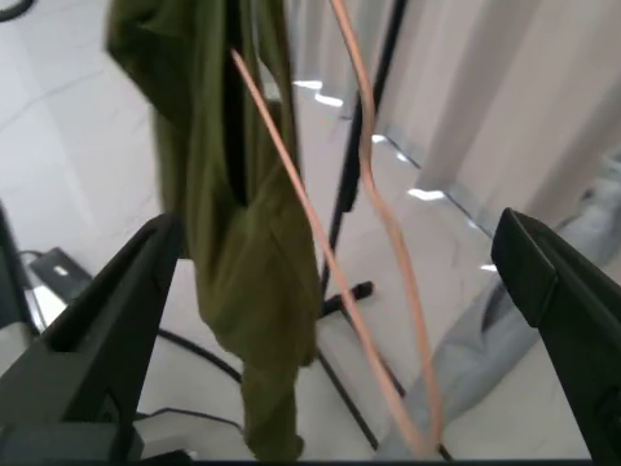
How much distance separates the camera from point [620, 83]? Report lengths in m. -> Approximately 0.937m.
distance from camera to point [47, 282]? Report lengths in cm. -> Approximately 119.3cm.
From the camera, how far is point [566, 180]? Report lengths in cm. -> Approximately 112.7cm.
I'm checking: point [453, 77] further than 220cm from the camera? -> No.
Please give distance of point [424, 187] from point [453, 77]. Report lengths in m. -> Approximately 0.441m.
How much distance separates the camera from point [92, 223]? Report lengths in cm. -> Approximately 136.3cm.
